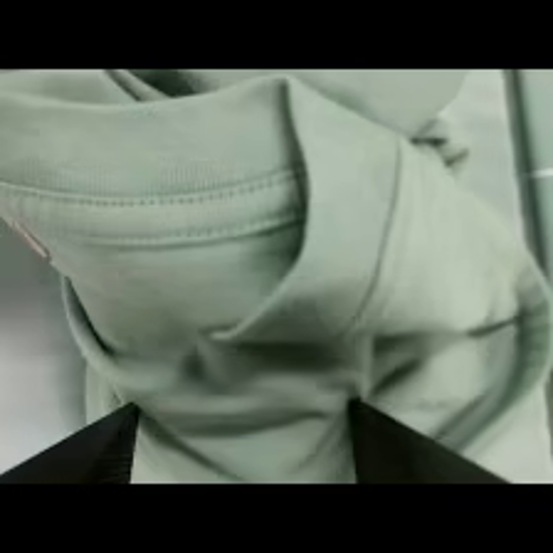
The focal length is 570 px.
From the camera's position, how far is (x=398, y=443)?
0.518 ft

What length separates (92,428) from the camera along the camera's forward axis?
0.165 metres

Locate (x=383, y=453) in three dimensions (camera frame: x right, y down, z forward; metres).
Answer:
(0.042, 0.042, 0.164)

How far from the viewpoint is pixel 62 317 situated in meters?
0.196

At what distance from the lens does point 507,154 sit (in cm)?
22.6

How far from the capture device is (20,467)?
0.454 ft

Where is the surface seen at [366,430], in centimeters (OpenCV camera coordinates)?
(4.0, 3.8, 17.7)

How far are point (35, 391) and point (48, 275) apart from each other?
4.0 cm

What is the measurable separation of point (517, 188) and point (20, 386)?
0.666ft

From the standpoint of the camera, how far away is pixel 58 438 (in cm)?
19.6

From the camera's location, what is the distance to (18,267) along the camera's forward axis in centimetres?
19.3

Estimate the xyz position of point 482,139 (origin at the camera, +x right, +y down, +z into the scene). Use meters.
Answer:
(0.096, -0.067, 0.225)

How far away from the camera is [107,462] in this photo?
0.158 meters

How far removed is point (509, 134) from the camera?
8.90 inches
